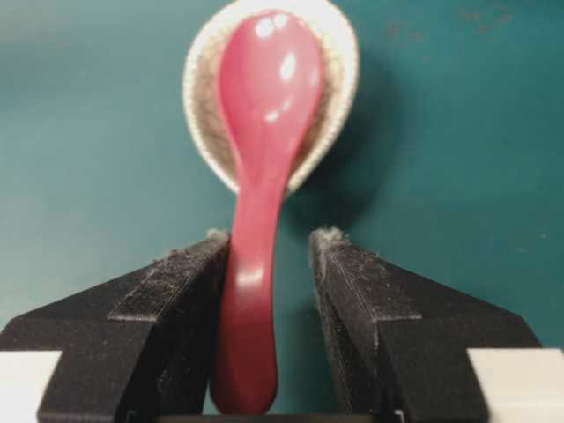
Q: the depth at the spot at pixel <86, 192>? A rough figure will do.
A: about 9 inches
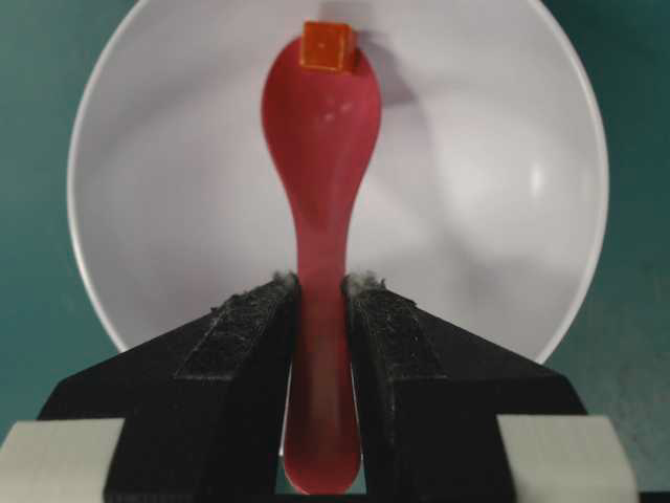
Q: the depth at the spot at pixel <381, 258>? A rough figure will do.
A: about 10 inches
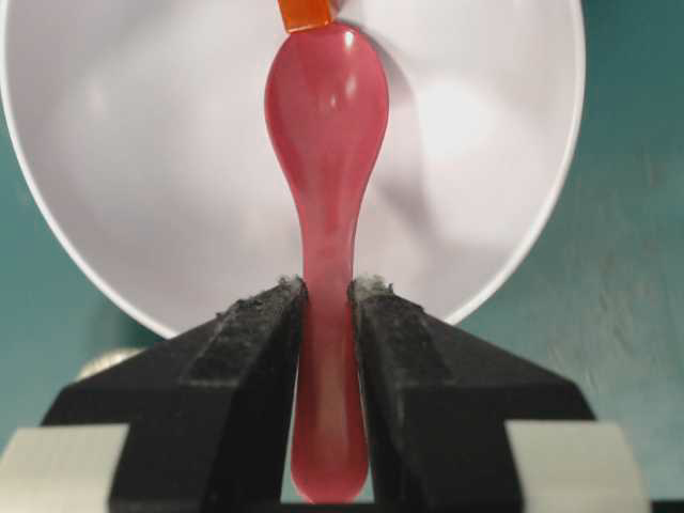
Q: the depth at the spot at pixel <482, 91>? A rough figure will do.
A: about 8 inches
